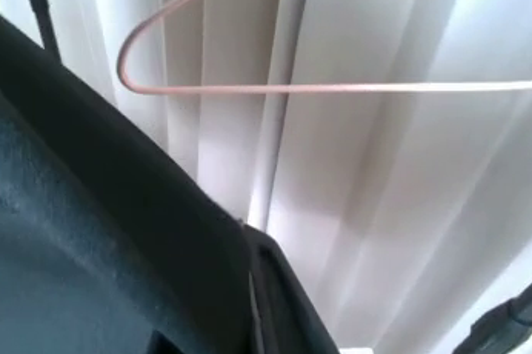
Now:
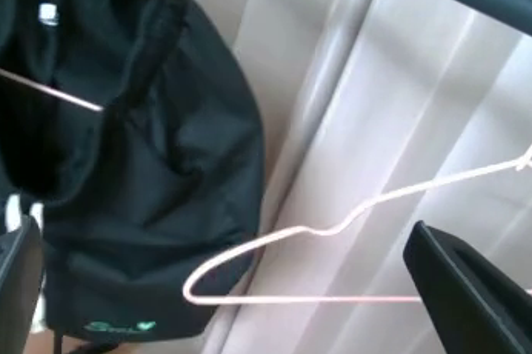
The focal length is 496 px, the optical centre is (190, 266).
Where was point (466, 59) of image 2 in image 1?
out of view
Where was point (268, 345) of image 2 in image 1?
[317, 203]
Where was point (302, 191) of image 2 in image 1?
[320, 6]
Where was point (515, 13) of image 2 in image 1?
out of view
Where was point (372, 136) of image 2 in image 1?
out of view
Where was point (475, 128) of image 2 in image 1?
out of view
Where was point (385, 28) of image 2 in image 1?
out of view
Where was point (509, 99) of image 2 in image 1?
out of view
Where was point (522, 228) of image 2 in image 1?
out of view
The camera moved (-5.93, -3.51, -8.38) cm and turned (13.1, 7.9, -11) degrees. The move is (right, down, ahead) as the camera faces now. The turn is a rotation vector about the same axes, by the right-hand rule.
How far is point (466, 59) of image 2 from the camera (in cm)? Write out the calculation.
Same point in image 1: out of view, so can't triangulate
Depth ≈ 58.1 cm
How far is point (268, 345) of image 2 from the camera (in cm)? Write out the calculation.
Same point in image 1: (317, 203)
Lens distortion: small
Corrected for the turn = (317, 203) rotated by (-13.1, -7.9, 11) degrees = (245, 335)
Parallax in x = 245 - 268 = -23 px
Pixels from centre = 245 - 190 = 55 px
Depth = (focal length * move right - pixels from centre * move ahead) / parallax = (496 * (-5.93) - 55 * (-8.38)) / (-23) = (-2941.28 - (-460.9)) / (-23) = -2480.38 / (-23) = 107.8 cm
